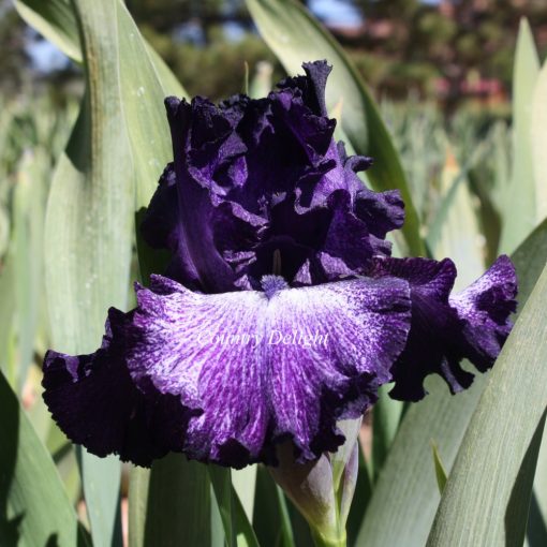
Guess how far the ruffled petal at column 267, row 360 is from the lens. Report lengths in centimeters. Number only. 33.7
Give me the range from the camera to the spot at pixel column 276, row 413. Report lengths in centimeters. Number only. 33.3
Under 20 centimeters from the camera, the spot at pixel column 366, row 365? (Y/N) N
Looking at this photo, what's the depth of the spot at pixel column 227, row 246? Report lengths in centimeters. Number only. 37.5
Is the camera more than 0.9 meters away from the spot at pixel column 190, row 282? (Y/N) N
